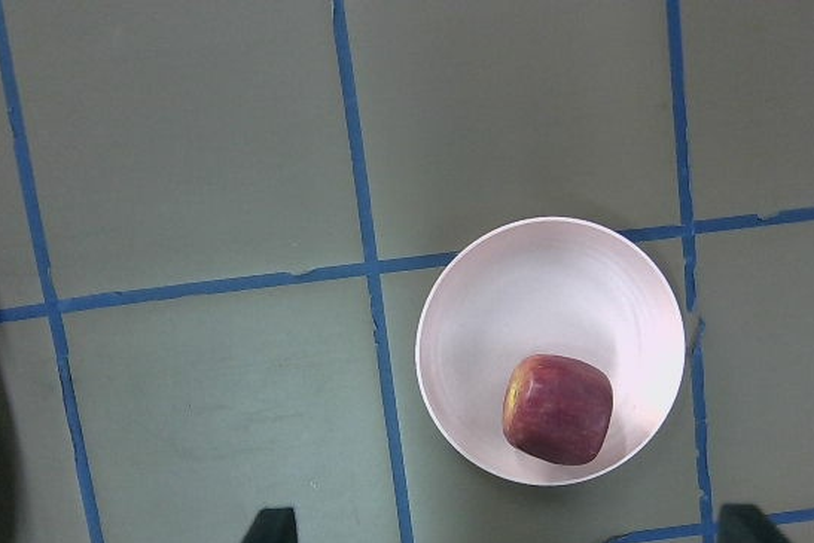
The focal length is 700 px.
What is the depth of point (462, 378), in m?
0.52
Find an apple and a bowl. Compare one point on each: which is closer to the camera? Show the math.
Apple: pixel (557, 402), depth ≈ 45.6 cm
Bowl: pixel (554, 286), depth ≈ 51.6 cm
Depths: 45.6 < 51.6
Closer to the camera: apple
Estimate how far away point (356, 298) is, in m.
0.52
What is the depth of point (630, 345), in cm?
52.5
